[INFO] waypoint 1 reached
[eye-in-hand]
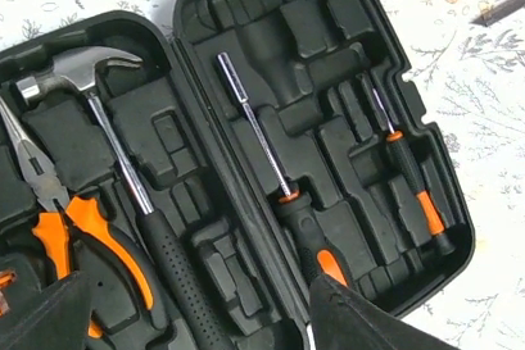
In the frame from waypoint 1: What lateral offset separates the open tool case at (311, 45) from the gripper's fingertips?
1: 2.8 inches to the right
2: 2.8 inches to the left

1

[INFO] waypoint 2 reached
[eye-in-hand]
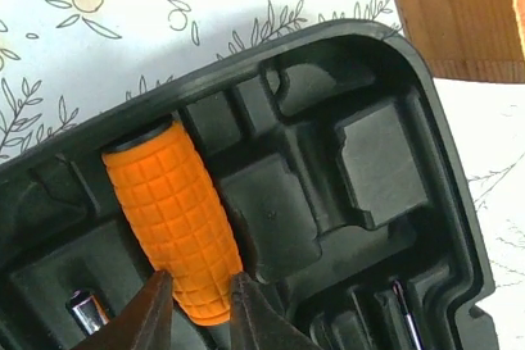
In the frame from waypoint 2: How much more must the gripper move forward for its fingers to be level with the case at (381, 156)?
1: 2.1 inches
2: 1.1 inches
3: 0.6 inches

2

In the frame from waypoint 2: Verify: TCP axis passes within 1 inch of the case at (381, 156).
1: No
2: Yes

1

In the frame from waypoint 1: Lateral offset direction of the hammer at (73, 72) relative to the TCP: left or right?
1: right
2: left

2

